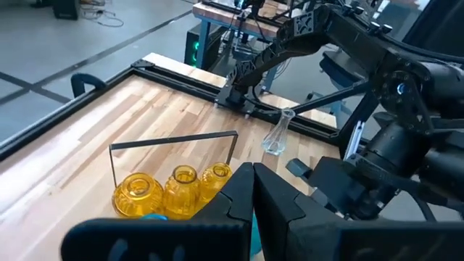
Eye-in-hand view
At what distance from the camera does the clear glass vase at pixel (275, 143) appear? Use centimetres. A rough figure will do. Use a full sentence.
The clear glass vase at pixel (275, 143) sits 65cm from the camera.
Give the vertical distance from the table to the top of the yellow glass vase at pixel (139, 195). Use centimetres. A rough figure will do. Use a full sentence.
The top of the yellow glass vase at pixel (139, 195) is 15cm above the table.
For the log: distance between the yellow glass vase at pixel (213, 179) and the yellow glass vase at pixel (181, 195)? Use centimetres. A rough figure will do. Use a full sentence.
The vector from the yellow glass vase at pixel (213, 179) to the yellow glass vase at pixel (181, 195) has a length of 6cm.
